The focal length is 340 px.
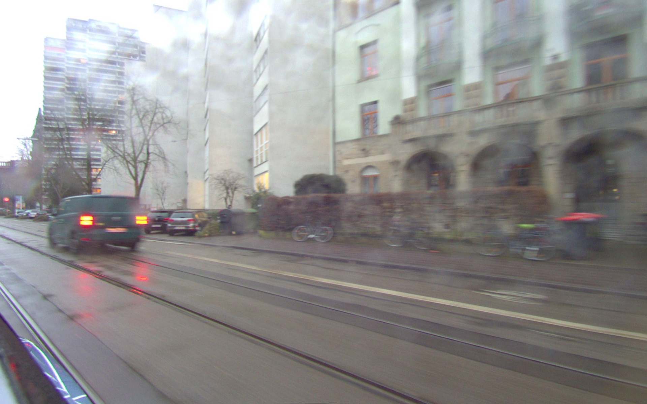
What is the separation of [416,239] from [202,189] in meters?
29.4

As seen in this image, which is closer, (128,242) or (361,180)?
(128,242)

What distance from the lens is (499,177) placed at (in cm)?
1466

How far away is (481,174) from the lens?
14933 mm

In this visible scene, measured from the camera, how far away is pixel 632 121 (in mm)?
10501

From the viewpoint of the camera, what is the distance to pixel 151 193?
50.4m

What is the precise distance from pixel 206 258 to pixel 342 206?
5554 millimetres

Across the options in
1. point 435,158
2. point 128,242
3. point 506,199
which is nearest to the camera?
point 506,199

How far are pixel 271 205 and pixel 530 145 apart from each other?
36.4ft

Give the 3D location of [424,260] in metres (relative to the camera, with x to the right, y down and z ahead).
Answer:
(3.35, 1.83, 10.62)

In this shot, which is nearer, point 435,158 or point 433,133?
point 433,133

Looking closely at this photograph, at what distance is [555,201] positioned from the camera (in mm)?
11858

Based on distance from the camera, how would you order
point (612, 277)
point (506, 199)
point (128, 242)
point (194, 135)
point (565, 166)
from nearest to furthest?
point (612, 277) < point (506, 199) < point (128, 242) < point (565, 166) < point (194, 135)

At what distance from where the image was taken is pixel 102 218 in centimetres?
996

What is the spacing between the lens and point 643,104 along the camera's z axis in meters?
10.4

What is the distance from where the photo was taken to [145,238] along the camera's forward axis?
11.0 m

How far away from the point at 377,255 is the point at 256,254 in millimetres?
4524

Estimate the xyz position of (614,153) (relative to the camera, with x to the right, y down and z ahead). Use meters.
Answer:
(11.63, -1.82, 13.22)

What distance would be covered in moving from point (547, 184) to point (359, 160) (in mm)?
9447

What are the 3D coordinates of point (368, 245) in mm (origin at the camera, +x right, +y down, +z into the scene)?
(1822, 1579, 12323)

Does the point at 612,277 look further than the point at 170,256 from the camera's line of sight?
No

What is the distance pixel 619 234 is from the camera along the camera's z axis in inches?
475

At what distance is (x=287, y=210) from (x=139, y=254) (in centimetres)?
622
